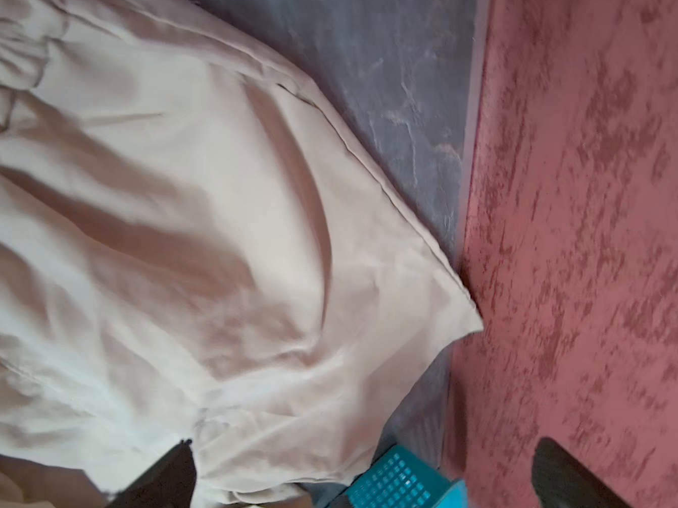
From the hand's current position, the teal perforated basket located at x=409, y=505 is to the right.
From the viewpoint of this photo, the teal perforated basket located at x=409, y=505 is 46 cm away.
The gripper's vertical error to the teal perforated basket located at x=409, y=505, expressed in its own frame, is 39 cm down.
